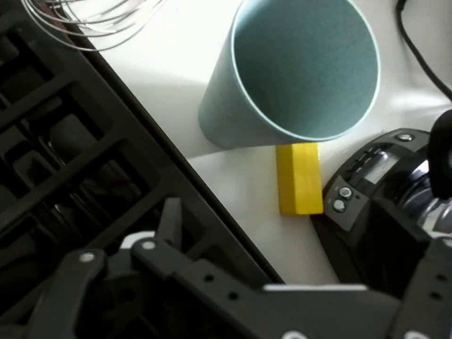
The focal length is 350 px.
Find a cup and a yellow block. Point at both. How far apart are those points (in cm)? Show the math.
Cup: pixel (292, 75), depth ≈ 22.8 cm
Yellow block: pixel (301, 179), depth ≈ 29.2 cm
Offset across the image ≈ 7.4 cm
Depth offset = 29.2 − 22.8 = 6.4 cm
Distance = √(offset across the image² + depth offset²) = √(7.4² + 6.4²) = 9.8 cm
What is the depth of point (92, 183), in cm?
26.8
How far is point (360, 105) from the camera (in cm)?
17.7
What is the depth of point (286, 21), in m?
0.198
